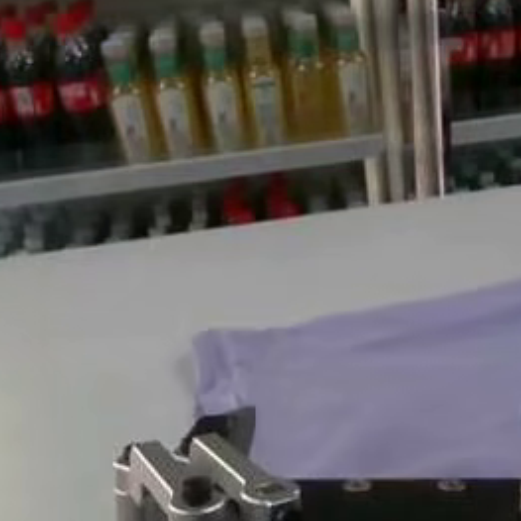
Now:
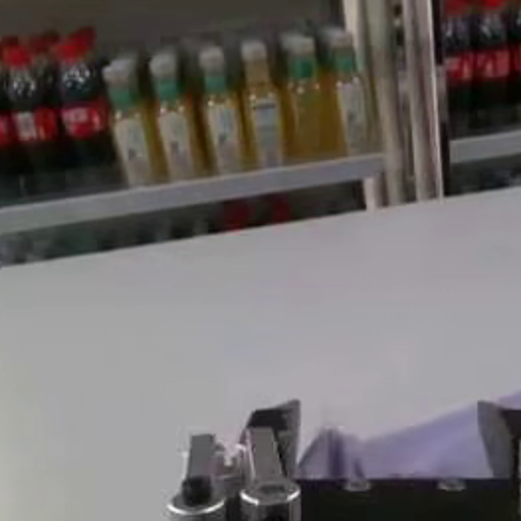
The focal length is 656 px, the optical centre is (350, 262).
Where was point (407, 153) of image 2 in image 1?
[408, 134]
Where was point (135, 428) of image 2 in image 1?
[128, 441]
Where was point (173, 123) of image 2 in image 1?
[172, 100]
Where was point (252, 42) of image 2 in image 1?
[253, 18]
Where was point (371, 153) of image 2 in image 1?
[372, 133]
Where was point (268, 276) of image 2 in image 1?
[264, 275]
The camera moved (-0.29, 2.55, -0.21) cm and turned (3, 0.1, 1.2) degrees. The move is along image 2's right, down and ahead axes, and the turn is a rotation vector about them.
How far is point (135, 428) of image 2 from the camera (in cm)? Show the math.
In image 1: (128, 441)
Lens distortion: small
Corrected for the turn = (128, 441) rotated by (-3, -0.1, -1.2) degrees = (127, 483)
Shift in y = 483 - 428 = 55 px
Pixels from centre = 483 - 262 = 221 px
Depth = (focal length * move down - pixels from centre * move ahead) / shift = (656 * 2.55 - 221 * (-0.21)) / 55 = (1672.8 - (-46.41)) / 55 = 1719.21 / 55 = 31.3 cm
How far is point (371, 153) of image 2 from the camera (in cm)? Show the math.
In image 1: (372, 133)
Lens distortion: small
Corrected for the turn = (372, 133) rotated by (-3, -0.1, -1.2) degrees = (368, 168)
Shift in y = 168 - 153 = 15 px
Pixels from centre = 168 - 262 = -94 px
Depth = (focal length * move down - pixels from centre * move ahead) / shift = (656 * 2.55 - (-94) * (-0.21)) / 15 = (1672.8 - 19.74) / 15 = 1653.06 / 15 = 110.2 cm
